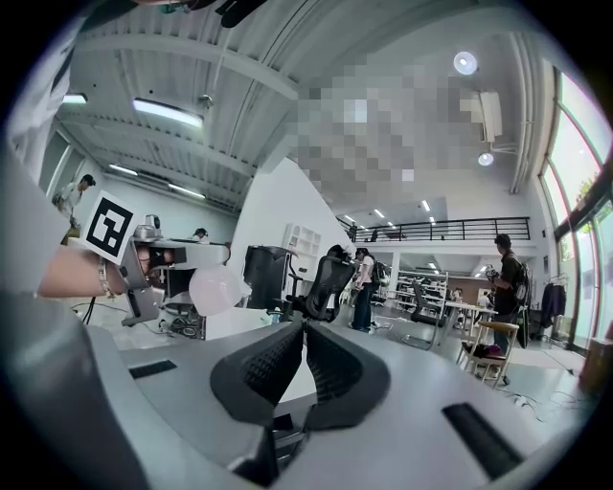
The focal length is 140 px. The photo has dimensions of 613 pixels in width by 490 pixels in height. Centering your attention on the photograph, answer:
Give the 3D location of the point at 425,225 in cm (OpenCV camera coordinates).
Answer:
(505.8, -94.7, 510.9)

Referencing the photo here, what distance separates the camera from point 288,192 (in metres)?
3.410

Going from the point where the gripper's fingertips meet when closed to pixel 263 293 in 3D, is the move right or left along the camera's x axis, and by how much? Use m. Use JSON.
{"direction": "left", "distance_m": 0.583}

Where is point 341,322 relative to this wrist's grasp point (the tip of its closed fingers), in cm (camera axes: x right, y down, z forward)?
(66.6, 137.5, 244.2)

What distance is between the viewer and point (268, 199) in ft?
10.103

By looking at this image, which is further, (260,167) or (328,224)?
(328,224)

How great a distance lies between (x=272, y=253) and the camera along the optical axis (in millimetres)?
1964

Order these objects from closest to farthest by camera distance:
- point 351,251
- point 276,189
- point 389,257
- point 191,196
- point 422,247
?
point 351,251 < point 276,189 < point 191,196 < point 422,247 < point 389,257

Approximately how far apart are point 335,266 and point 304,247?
215.8 cm

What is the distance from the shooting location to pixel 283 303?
26.54 inches

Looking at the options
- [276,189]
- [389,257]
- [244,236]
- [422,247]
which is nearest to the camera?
[244,236]

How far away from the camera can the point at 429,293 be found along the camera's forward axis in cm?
449.3

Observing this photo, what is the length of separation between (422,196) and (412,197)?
474 mm

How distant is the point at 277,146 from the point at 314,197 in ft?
7.605

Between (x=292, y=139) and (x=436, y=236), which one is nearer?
(x=292, y=139)

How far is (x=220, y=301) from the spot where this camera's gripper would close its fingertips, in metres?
0.151

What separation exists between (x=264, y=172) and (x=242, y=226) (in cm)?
99.1

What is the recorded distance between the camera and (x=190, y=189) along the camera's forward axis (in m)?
3.415

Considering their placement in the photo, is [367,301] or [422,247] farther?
[422,247]

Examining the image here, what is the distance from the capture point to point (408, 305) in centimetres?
481.1

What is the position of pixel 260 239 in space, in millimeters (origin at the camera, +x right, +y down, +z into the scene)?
(-1005, -167, 3004)

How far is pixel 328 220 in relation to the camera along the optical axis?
4208mm

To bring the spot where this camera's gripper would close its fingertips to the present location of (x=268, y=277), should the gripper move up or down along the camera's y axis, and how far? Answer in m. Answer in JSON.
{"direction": "down", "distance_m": 0.354}

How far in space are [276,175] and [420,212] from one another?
20.216ft

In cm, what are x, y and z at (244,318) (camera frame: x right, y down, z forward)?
(-36.7, 41.7, 76.4)

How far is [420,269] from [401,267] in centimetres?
85.5

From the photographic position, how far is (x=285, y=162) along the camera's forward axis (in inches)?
130.90
